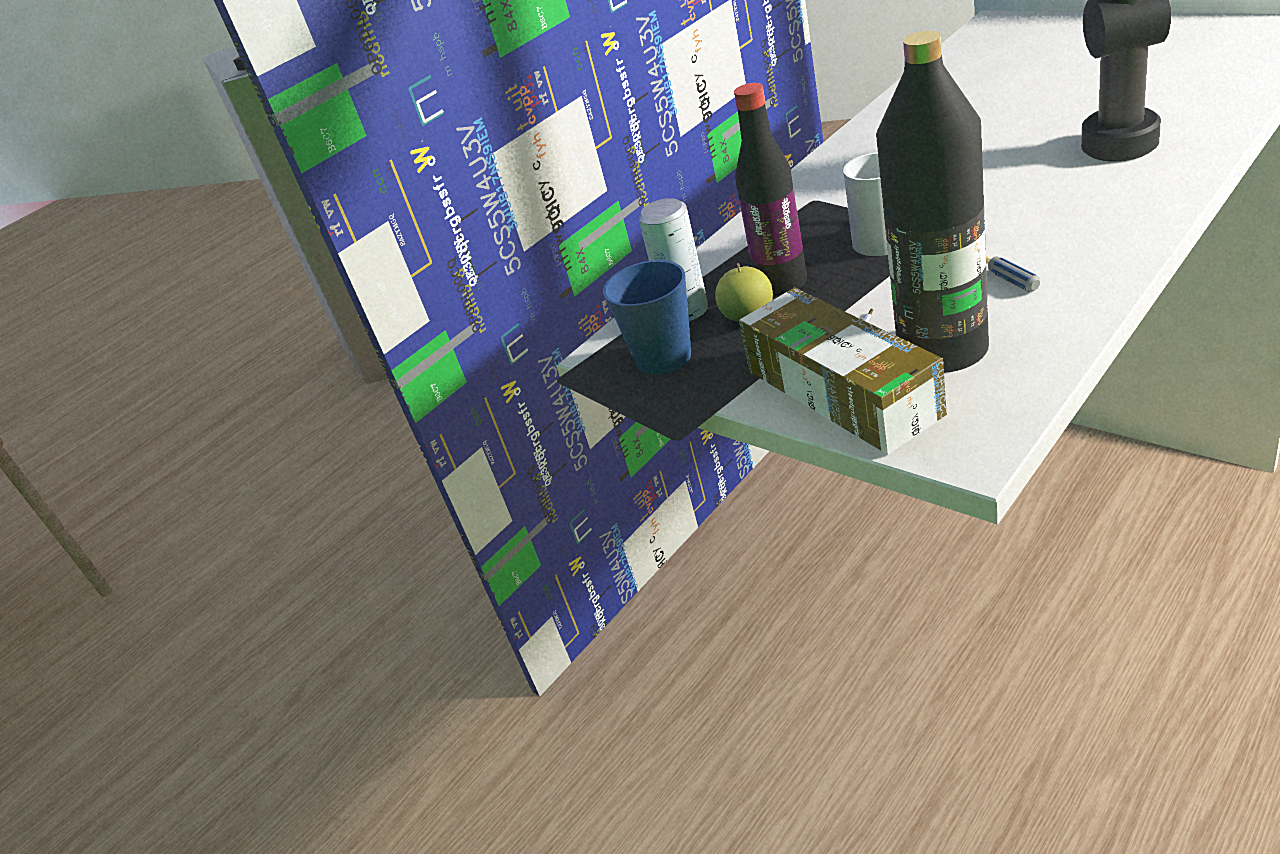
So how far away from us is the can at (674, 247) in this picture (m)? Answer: 1.13
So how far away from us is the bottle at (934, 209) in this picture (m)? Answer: 0.92
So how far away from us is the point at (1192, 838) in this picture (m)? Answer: 1.44
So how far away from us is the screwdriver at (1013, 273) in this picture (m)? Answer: 1.10
